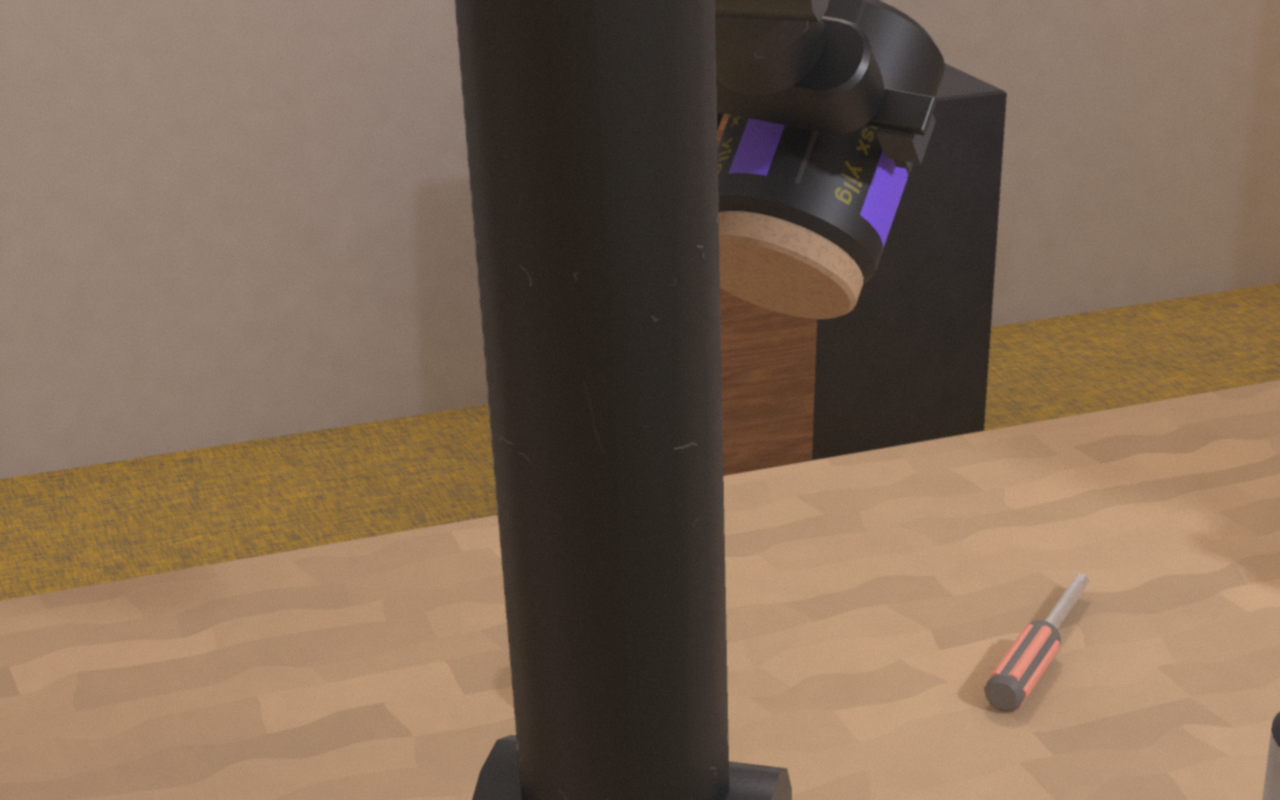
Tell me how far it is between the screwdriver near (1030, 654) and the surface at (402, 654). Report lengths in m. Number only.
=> 0.35
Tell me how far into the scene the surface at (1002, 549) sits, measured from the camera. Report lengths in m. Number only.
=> 1.46
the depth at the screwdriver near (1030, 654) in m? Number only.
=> 1.29
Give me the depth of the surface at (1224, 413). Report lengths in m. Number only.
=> 1.67
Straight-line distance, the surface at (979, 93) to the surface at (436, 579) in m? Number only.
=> 2.13
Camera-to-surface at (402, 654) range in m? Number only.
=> 1.33
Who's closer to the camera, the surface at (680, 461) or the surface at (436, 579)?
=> surface at (680, 461)
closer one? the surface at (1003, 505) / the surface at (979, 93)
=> surface at (1003, 505)
